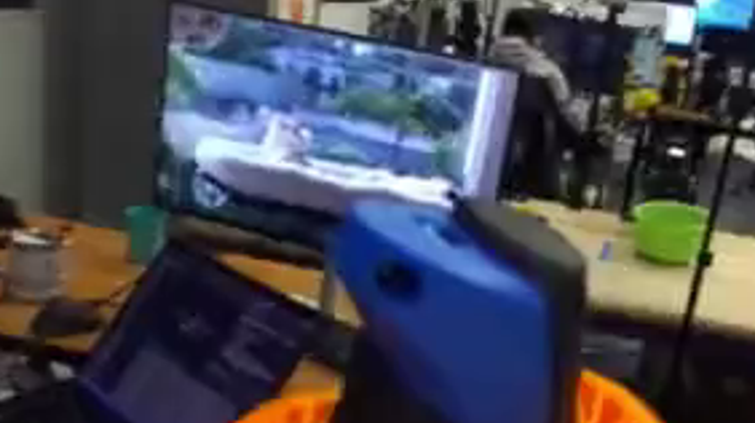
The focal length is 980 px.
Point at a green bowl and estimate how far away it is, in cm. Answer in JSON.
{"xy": [667, 220], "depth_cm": 264.8}
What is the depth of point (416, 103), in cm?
154.9
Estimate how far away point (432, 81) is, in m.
1.527
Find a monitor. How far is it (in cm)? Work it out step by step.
Location: (317, 119)
Endpoints: (305, 245), (347, 35)
Size in pixels = √((347 - 305)² + (245 - 35)²) = 214 px
Real size ≈ 36.3 cm
Distance = focal length · real size / size in pixels = 980 · 36.3 / 214 = 166.2 cm
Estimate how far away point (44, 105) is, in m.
3.535
